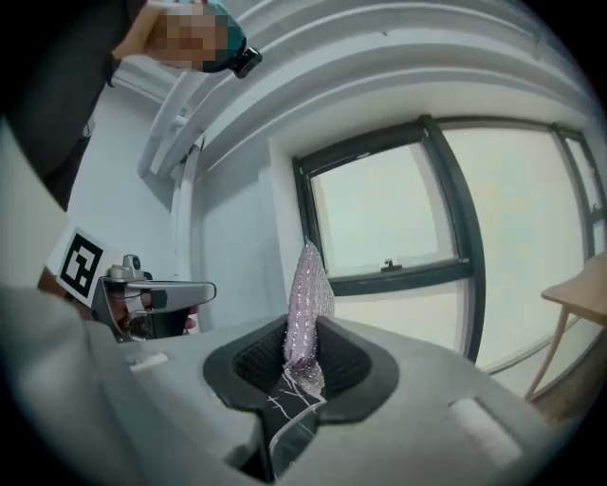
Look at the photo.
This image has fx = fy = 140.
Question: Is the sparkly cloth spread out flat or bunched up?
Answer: It is bunched up and sticking upright in the gripper.

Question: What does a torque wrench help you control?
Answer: How tightly a bolt is turned

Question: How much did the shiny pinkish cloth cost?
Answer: Can't tell the price from the photo.

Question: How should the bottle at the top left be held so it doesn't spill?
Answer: Keep it upright with a firm grip.

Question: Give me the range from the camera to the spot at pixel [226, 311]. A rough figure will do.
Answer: 80 centimeters

